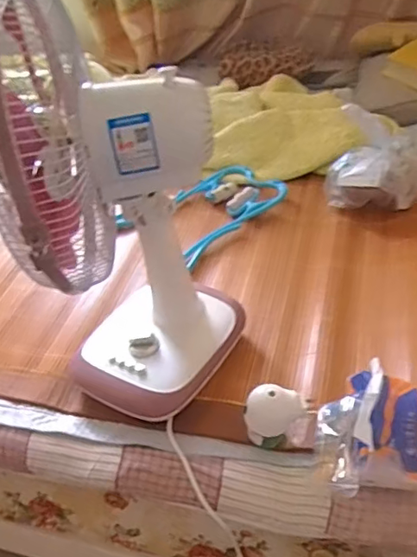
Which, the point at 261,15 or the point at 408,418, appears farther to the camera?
the point at 261,15

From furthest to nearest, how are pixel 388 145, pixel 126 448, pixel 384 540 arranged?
pixel 388 145, pixel 126 448, pixel 384 540

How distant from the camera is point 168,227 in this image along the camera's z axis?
73.2cm

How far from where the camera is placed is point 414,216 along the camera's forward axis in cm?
105.2

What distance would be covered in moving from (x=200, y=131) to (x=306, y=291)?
1.374 feet

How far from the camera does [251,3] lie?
1727mm

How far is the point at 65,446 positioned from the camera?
0.714 meters

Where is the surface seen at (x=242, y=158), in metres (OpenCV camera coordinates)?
(0.079, -0.280, 1.274)

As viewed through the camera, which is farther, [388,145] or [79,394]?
[388,145]

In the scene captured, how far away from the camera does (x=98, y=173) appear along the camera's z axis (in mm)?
598

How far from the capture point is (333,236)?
1.047m

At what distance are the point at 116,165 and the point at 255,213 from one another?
549 mm

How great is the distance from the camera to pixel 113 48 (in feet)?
6.265

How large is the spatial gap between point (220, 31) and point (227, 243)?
1.129 meters

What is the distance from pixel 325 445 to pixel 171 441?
20.3 centimetres

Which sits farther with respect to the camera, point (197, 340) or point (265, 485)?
point (197, 340)

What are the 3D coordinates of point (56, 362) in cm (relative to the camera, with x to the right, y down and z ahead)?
(-24.4, 13.6, 83.8)

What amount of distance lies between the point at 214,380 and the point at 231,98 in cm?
82.9

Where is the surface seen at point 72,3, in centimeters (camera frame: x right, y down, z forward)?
(-46.1, -92.9, 184.4)

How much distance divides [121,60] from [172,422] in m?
1.585

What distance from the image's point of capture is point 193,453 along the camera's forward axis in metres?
0.688

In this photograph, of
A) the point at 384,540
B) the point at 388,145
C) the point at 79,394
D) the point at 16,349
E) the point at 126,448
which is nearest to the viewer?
the point at 384,540

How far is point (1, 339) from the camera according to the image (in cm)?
89.6
